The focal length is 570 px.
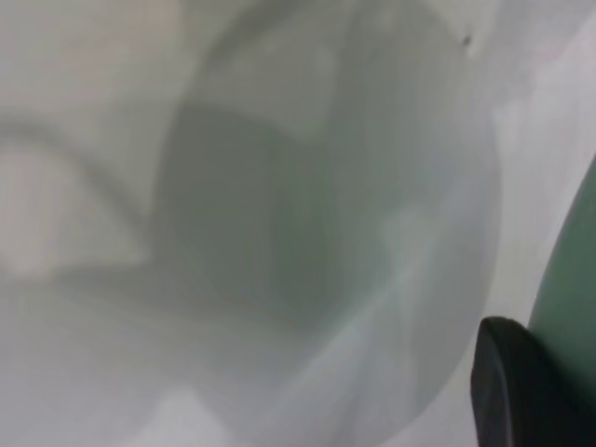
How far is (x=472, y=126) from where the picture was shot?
0.29 meters

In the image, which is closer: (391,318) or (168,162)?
(168,162)

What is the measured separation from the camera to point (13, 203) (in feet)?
0.50

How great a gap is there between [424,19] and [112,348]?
0.19 meters

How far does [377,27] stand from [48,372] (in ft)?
0.58

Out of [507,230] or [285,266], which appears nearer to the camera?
[285,266]

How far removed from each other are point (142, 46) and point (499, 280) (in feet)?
0.76

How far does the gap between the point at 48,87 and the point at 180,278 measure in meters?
0.07

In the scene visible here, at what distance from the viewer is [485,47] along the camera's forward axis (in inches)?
11.39

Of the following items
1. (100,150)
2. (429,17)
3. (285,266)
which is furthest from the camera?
(429,17)

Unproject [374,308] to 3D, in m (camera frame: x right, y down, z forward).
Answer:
(0.031, 0.035, 0.254)

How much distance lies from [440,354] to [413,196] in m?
0.09

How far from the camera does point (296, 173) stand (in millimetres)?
216

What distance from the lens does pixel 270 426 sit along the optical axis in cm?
22.2

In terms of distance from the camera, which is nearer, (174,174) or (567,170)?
(174,174)

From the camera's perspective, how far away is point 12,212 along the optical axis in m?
0.15

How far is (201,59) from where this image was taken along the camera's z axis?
186mm

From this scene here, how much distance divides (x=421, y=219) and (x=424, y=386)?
0.09 m

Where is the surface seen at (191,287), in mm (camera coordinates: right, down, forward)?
(-38, 19, 192)

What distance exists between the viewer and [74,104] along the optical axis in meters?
0.16

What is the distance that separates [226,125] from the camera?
7.65 inches

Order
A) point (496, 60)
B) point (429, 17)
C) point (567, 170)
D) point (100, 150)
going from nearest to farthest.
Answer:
point (100, 150) < point (429, 17) < point (496, 60) < point (567, 170)

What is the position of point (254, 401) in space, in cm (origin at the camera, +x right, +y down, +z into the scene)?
(-1.9, 6.5, 21.6)
